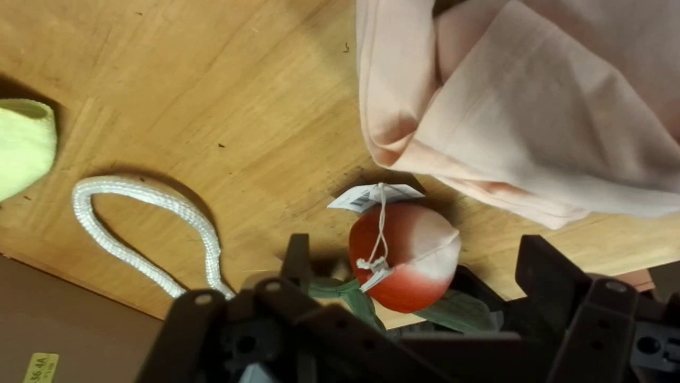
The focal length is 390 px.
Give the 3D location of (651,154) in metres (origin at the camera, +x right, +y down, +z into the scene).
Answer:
(0.122, -0.015, 0.154)

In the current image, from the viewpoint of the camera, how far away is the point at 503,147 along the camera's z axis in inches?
6.75

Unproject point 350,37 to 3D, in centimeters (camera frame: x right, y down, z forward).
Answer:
(0.5, -8.3, 20.8)

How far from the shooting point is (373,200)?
0.291 m

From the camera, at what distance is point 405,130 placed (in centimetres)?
20.1

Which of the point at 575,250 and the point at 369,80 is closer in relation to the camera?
the point at 369,80

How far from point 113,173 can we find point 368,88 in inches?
9.63

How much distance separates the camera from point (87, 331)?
0.493 metres

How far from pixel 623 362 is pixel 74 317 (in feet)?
1.912

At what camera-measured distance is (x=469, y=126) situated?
0.559ft

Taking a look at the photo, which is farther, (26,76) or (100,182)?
(100,182)

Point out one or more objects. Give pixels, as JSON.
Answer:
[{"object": "white cord", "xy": [143, 194]}]

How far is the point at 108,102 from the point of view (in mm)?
268

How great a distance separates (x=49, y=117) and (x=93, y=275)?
0.282 metres

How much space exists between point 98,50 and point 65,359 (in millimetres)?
408

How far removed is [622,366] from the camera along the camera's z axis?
78 mm

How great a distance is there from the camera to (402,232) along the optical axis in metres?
0.251

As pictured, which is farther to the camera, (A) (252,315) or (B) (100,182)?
(B) (100,182)
